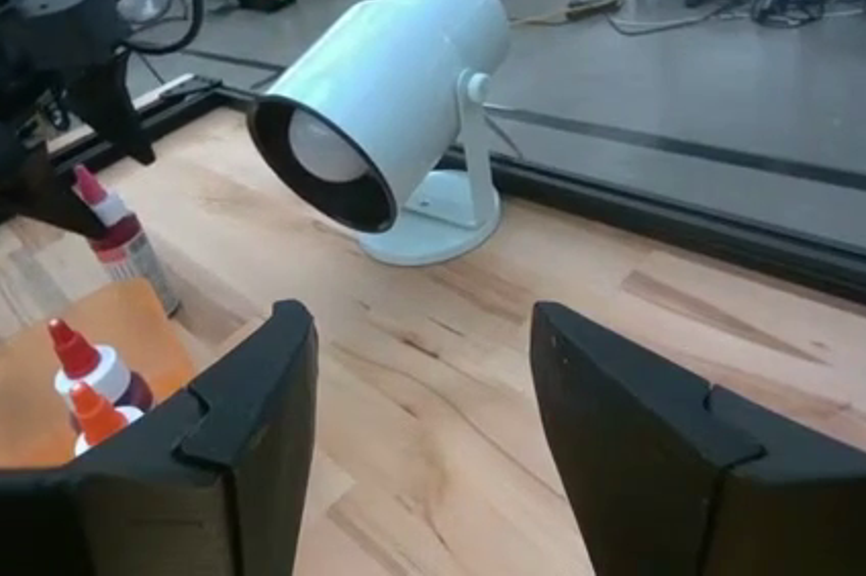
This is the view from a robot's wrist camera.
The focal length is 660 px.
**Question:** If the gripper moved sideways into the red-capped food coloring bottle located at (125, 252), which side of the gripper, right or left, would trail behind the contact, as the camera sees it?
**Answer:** right

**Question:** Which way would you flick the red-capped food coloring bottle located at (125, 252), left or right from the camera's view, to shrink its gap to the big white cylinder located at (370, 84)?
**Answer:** right

